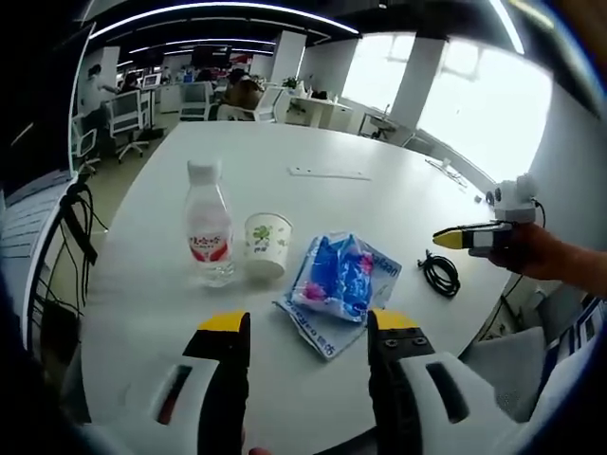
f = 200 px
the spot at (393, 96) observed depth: 282 centimeters
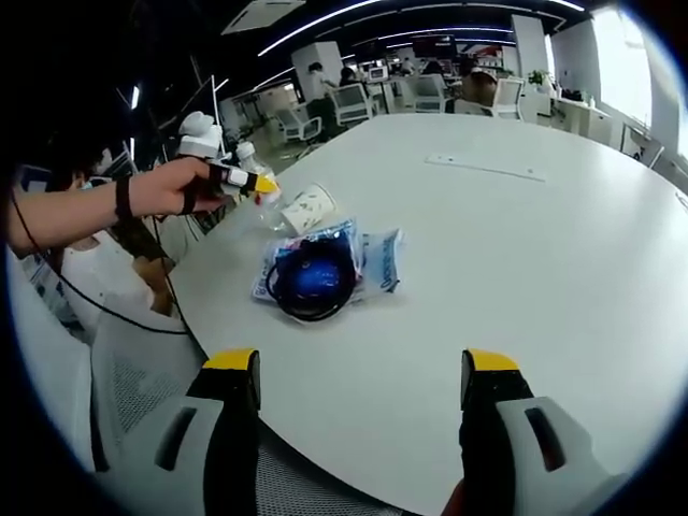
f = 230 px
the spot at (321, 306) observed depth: 25 centimeters
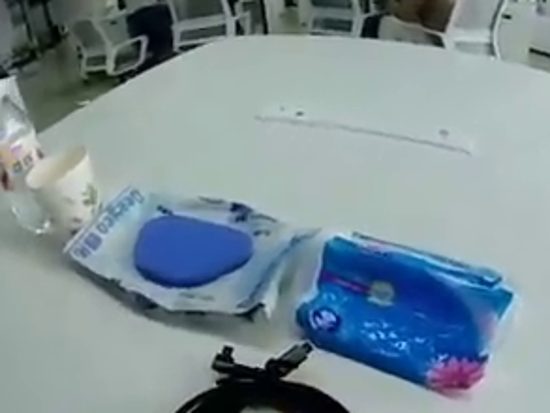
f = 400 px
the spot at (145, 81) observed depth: 83 centimeters
